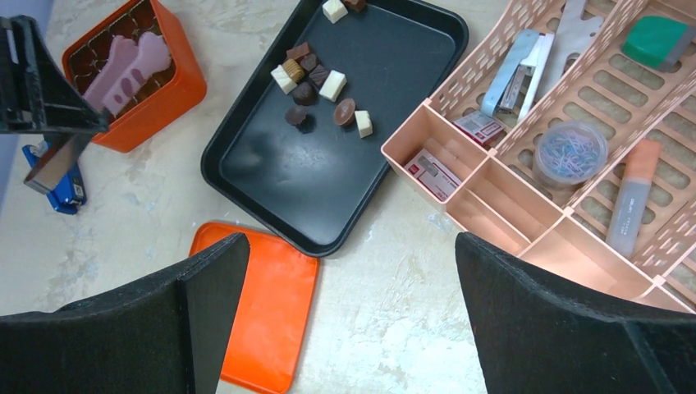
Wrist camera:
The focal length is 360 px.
Q1. how much to nudge the hand left or right for the tray at column 316, row 209
In centimetres, please.
A1. 4.7 centimetres left.

Q2. Compute the distance along the gripper's forward axis from the finger tips to the tray at column 316, row 209. In centimetres, please.
A2. 19.5 centimetres.

